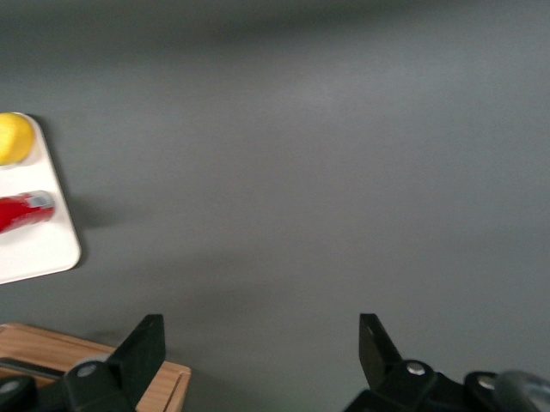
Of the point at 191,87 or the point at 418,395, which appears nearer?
the point at 418,395

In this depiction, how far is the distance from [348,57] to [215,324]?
0.491 m

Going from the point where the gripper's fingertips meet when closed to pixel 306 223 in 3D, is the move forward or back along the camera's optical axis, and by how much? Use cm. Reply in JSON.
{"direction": "forward", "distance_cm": 39.3}

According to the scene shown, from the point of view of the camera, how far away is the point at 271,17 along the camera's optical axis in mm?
492

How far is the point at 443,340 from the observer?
0.592 meters

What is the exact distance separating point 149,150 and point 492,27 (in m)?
0.563

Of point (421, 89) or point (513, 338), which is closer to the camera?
point (421, 89)

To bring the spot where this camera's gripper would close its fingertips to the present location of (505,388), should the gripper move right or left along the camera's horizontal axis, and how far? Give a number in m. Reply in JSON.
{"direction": "right", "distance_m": 0.068}

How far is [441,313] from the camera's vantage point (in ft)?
1.912

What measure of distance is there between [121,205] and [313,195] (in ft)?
1.022

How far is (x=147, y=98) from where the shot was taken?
1.664ft

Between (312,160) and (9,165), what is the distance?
48.0 centimetres

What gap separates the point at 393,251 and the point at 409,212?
0.071 meters

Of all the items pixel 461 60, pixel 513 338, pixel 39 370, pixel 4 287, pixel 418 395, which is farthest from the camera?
pixel 513 338

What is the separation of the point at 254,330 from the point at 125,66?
0.477m

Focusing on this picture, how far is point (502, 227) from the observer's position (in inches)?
21.95

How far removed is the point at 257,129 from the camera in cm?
51.9

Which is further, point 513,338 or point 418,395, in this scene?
point 513,338

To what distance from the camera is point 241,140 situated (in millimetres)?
522

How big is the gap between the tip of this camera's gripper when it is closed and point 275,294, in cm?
42.6

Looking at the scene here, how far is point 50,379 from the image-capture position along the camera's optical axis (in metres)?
0.452

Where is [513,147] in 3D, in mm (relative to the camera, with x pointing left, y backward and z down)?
(-382, -534, -97)

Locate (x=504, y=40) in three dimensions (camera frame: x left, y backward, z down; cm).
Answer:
(-34.7, -50.5, -25.6)

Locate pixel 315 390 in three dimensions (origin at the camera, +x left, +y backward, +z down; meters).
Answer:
(-0.068, -0.603, 0.337)

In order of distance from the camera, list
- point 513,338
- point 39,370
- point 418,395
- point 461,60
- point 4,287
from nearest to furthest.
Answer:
point 418,395
point 39,370
point 461,60
point 4,287
point 513,338

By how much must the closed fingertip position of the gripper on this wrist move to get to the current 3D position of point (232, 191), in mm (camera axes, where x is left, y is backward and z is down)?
(65, -381, -77)

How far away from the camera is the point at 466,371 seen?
60.4cm
